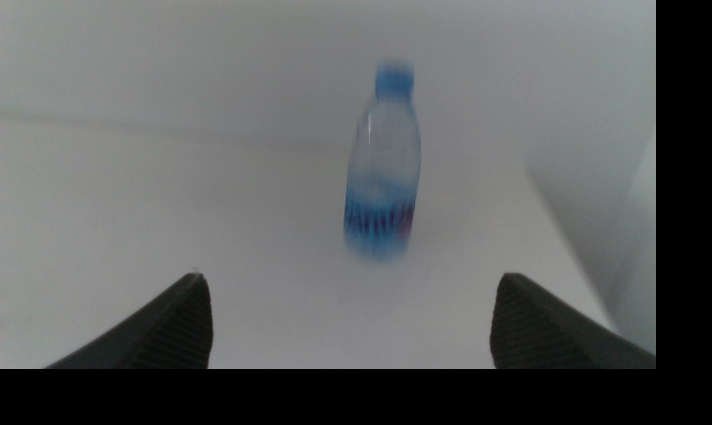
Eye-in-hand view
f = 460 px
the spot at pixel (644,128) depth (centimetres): 57
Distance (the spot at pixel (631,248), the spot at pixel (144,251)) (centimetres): 58
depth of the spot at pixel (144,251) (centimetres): 41
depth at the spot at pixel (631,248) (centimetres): 59
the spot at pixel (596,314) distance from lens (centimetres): 38
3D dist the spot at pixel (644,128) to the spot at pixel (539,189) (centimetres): 14
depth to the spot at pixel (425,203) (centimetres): 52
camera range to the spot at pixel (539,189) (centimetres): 63
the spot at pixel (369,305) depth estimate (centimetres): 37
